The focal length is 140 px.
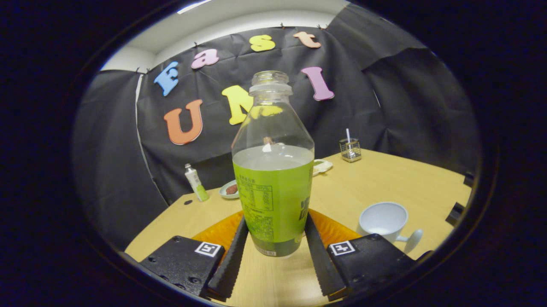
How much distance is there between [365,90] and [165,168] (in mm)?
1524

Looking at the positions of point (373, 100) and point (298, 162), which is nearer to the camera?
point (298, 162)

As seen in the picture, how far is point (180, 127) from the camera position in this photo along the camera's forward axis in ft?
2.341

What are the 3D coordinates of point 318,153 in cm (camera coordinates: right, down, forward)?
(24.6, -1.6, 79.9)

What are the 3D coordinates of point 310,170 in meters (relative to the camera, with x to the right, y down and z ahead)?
(0.024, 0.012, 0.098)

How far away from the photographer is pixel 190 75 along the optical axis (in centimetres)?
67.0

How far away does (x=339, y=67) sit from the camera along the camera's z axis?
690mm

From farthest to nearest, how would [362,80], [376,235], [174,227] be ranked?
[362,80]
[174,227]
[376,235]

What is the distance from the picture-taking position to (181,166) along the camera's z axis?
723 mm

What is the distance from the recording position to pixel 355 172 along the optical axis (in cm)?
43.7

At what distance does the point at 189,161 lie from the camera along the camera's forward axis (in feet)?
2.392

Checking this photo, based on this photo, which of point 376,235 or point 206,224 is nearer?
point 376,235

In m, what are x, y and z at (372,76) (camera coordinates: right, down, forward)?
(0.677, -0.649, 0.619)

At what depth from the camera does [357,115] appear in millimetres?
772

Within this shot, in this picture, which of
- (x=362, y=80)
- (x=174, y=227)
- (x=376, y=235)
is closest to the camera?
(x=376, y=235)

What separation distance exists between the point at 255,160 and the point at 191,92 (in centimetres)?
98.2

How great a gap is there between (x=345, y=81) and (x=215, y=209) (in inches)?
43.79

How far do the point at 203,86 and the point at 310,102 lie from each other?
0.713m

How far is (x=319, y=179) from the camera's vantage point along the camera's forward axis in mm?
489

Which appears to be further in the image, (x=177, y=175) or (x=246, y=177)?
(x=177, y=175)

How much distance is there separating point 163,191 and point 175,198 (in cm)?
12.4

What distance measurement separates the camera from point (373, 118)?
0.752 m

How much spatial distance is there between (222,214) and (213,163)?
0.436m
